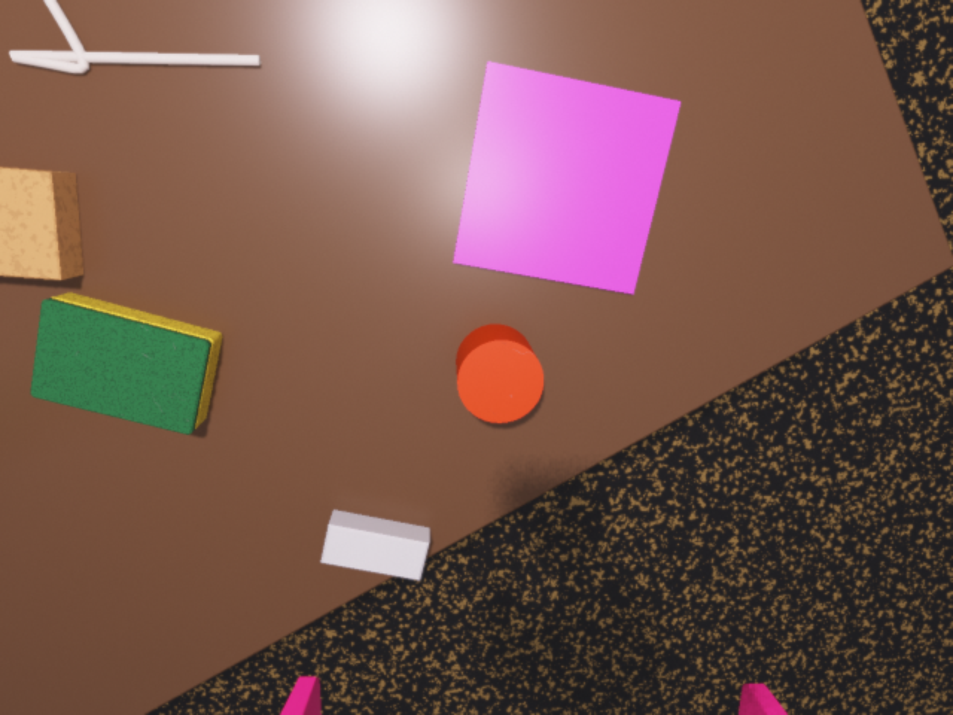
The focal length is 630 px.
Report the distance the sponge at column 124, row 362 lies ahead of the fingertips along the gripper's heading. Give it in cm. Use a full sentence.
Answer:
Ignoring sideways offset, the sponge at column 124, row 362 is ahead of the fingertips along the approach axis by 25.3 cm.
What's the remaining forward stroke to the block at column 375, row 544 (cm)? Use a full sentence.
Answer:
Counting only the direction the gripper points, the block at column 375, row 544 is ahead of the jaw tips by 26.6 cm.
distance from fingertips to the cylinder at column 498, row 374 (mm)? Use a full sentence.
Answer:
Measured at the fingertips, my distance to the cylinder at column 498, row 374 is 248 mm.
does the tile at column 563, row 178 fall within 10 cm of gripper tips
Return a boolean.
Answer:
false
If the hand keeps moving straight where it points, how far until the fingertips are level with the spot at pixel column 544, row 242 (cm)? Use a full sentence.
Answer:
For the fingertips to be even with the spot at pixel column 544, row 242, the arm must advance 28.4 cm.
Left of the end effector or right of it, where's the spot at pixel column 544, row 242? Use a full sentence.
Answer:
To grasp the spot at pixel column 544, row 242, the jaws have to slide right.
